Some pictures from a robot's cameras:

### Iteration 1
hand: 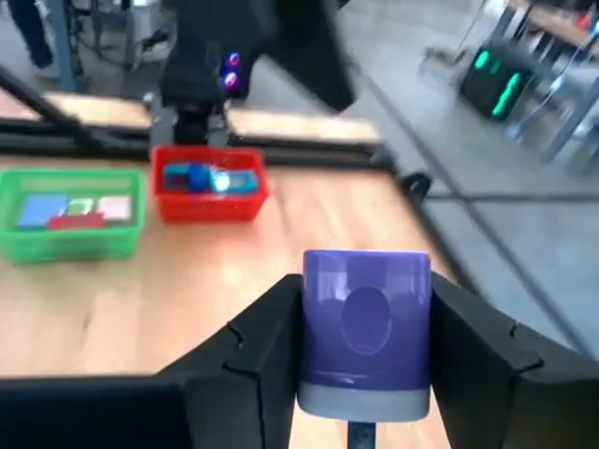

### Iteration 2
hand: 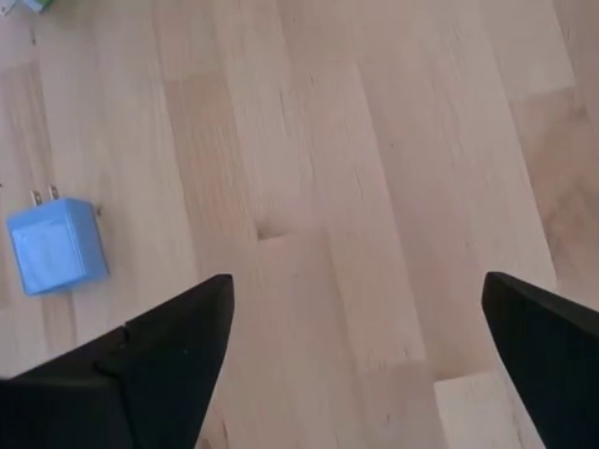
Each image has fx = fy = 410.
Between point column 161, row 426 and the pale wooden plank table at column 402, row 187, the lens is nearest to point column 161, row 426.
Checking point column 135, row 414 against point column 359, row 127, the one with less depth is point column 135, row 414.
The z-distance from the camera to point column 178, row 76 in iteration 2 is 1.0ft.
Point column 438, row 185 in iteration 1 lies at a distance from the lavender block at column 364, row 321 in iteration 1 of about 8.3ft.
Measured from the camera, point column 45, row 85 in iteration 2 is 1.0ft away.
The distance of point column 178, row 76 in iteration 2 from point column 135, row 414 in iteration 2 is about 0.9ft.
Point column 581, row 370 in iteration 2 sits 0.2ft from the camera.
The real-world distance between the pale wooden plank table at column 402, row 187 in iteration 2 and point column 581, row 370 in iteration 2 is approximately 0.7ft.
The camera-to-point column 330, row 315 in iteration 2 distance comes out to 0.9ft.
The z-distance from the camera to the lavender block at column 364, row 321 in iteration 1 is 0.3ft.
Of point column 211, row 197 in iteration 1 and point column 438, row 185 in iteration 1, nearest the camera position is point column 211, row 197 in iteration 1.
